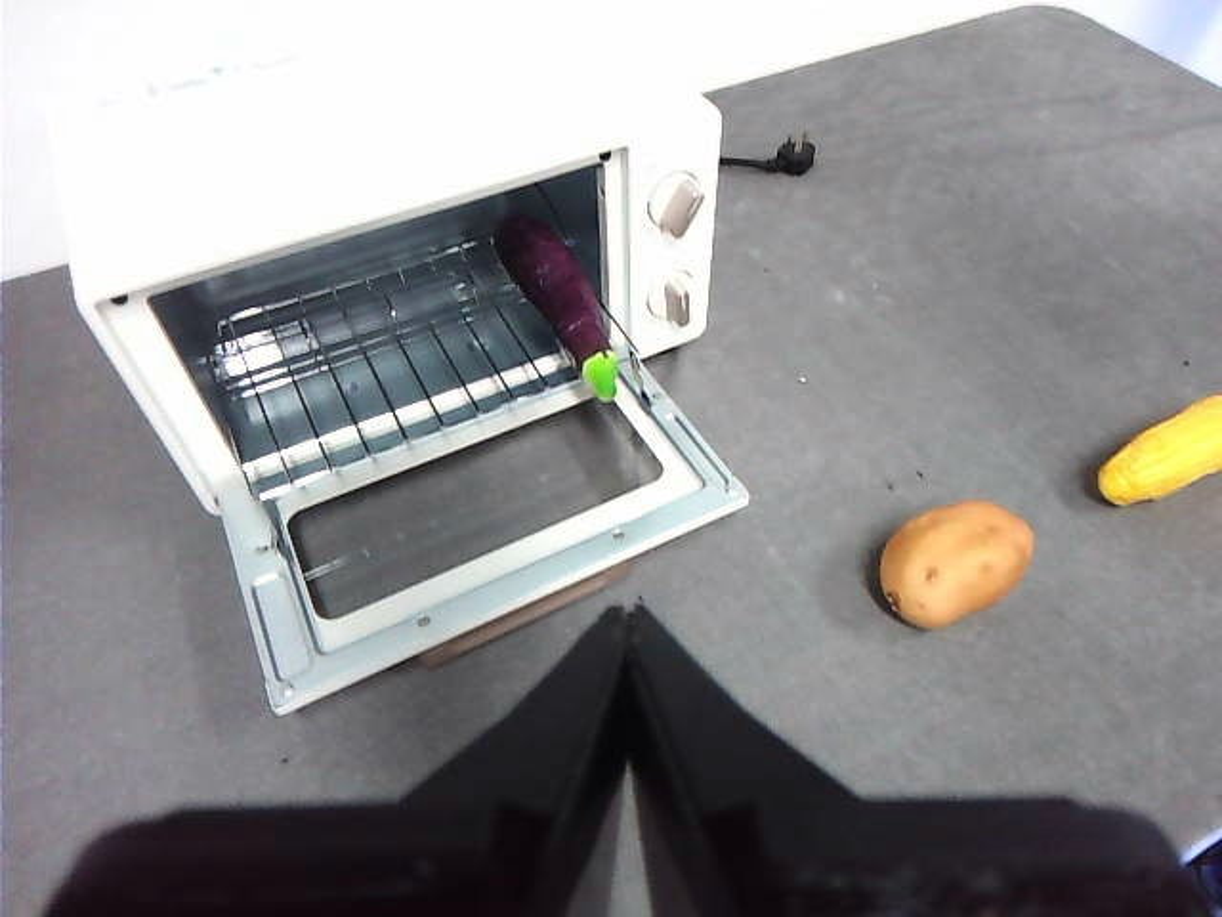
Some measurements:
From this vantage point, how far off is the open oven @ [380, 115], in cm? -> Approximately 51.0 centimeters.
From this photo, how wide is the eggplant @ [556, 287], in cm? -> Close to 3.8 centimeters.
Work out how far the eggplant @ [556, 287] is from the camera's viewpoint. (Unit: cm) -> It's 55.0 centimeters away.
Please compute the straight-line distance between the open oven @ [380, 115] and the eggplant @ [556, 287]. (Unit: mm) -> roughly 141 millimeters
